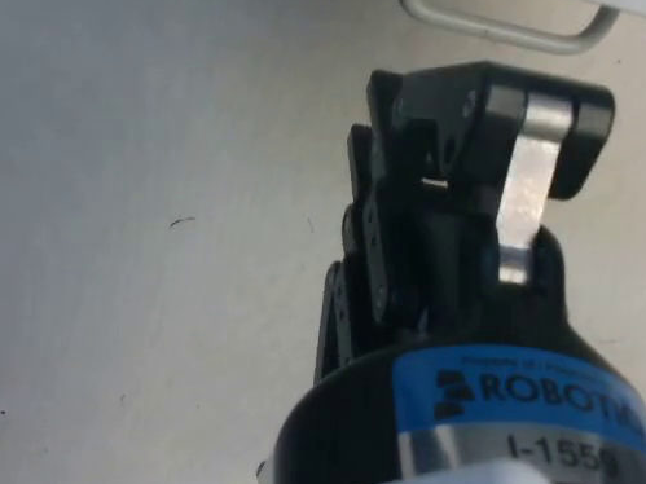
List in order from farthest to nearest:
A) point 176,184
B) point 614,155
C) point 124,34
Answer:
point 614,155
point 176,184
point 124,34

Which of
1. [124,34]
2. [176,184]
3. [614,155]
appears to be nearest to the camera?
[124,34]

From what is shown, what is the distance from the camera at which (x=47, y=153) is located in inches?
17.97

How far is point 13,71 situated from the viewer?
0.439 metres

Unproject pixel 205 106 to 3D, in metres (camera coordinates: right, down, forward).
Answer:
(-0.070, -0.080, 0.462)

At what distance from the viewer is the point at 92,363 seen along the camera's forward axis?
1.653ft

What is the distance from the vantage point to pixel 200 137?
1.534ft

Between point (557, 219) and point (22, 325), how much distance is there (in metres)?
0.348

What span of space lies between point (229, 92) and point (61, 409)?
234mm

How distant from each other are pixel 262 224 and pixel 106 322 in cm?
11.7

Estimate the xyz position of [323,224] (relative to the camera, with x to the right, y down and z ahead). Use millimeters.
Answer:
(0, -11, 497)

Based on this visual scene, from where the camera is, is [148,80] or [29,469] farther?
[29,469]

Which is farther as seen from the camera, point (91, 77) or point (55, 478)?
point (55, 478)

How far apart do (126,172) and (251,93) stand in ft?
0.291

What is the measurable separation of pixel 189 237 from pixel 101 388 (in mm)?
119

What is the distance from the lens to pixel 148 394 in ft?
1.694

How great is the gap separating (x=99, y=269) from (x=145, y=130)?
0.306 ft

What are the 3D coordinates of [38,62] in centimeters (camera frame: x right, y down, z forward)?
(-16.0, -10.1, 44.0)

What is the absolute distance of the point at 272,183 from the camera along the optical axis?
0.483 m

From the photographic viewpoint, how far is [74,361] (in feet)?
1.646

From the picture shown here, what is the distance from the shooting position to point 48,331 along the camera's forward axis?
19.39 inches

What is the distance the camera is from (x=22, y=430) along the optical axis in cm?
51.2
